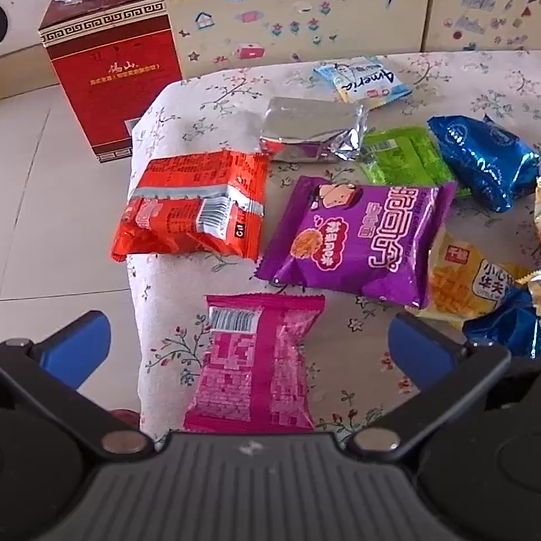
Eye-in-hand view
<question>If this photo were placed immediately to the right of another photo, would the purple packet at (360,242) be closer to the join than to this photo's outer edge?</question>
<answer>No</answer>
<question>Suppose a robot drags the purple packet at (360,242) a little to the right. Relative to the image, is that away from the centre or toward the centre?</question>
<answer>Away from the centre</answer>
<question>If the camera were focused on the silver packet at (313,130), would switching to the pink packet at (255,363) mean focusing nearer?</question>
<answer>Yes</answer>
<question>If this image were projected onto a thin screen and watched from in front of the screen, would the silver packet at (313,130) appear to the right or left of the red packet at (192,213)?</question>
<answer>Right</answer>
